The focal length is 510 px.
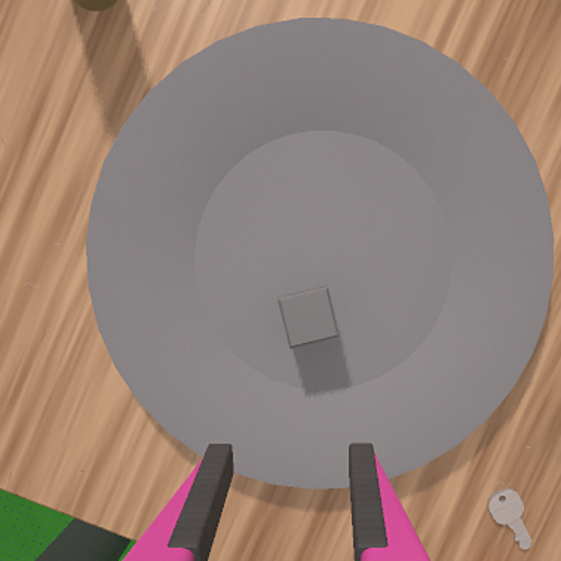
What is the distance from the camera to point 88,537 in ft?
2.231

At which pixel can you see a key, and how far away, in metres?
(509, 514), 0.262 metres

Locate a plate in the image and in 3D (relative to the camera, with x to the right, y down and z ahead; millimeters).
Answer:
[312,205], at (17, -38, 265)

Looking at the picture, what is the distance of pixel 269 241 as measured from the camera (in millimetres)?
266

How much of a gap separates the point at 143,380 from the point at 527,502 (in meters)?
0.220

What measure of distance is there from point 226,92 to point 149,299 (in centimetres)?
10.8

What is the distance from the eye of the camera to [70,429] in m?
0.274

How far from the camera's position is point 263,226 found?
26.6 cm

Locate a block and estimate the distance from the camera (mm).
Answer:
(307,316), 240 mm

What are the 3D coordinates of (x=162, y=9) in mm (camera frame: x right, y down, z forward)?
(-58, -135, 271)

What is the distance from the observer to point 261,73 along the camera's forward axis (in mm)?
258

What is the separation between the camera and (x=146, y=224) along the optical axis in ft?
0.857

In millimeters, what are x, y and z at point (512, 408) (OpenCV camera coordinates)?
(128, 71, 265)

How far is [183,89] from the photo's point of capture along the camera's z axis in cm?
25.7

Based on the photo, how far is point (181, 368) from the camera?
0.261m
